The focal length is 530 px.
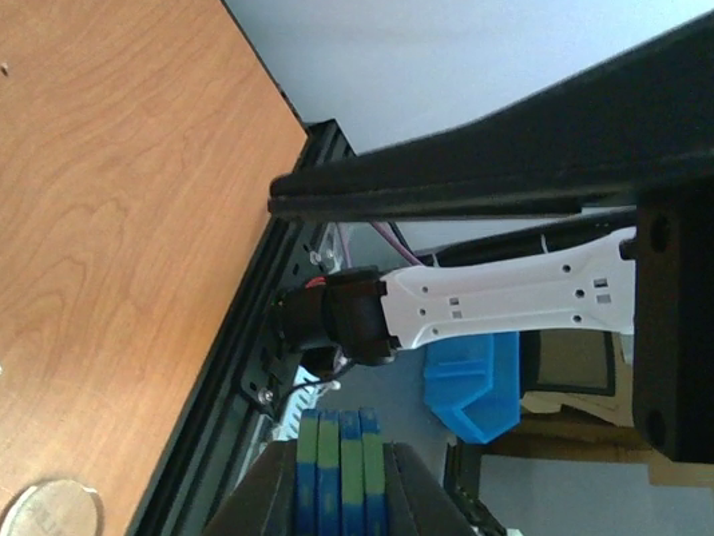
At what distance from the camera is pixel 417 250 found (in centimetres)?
90.1

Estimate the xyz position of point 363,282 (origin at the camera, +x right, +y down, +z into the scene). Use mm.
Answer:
(5, 13, 460)

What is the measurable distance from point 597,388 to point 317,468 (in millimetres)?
2329

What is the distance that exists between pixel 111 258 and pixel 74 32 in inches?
6.89

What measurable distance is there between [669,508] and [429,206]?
3.414m

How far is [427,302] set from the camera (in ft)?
1.389

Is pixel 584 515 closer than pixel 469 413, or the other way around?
pixel 469 413

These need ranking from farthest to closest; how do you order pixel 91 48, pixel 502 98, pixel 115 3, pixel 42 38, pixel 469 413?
pixel 469 413
pixel 502 98
pixel 115 3
pixel 91 48
pixel 42 38

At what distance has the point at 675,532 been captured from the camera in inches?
106.13

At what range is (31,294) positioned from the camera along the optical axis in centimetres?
32.7

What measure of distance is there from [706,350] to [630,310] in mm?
260

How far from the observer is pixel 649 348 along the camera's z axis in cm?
11.1

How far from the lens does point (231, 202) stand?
517mm

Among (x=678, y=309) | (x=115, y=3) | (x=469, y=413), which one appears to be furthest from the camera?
(x=469, y=413)

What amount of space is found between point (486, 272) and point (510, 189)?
1.100ft

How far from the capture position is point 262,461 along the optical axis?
0.080 metres

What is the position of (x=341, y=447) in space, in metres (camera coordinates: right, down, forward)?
(-0.002, 0.028, 0.081)

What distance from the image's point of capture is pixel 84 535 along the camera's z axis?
32.4 cm

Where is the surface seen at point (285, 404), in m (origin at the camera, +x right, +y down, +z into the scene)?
(-0.072, 0.138, 0.523)

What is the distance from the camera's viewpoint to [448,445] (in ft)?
2.894

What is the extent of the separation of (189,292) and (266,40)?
0.373 metres

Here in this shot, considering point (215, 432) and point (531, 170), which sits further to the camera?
point (215, 432)

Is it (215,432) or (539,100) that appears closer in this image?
(539,100)
